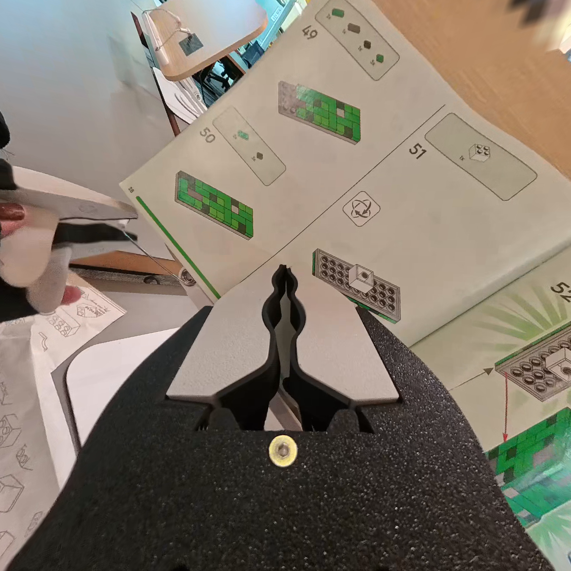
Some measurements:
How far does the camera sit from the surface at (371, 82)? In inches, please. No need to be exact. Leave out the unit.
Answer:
5
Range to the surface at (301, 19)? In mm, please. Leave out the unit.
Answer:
138
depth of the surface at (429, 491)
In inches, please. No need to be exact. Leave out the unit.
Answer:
2
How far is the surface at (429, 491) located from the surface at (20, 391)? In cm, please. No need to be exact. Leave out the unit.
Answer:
25
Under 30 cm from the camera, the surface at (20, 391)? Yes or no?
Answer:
yes
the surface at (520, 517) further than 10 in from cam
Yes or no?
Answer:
no
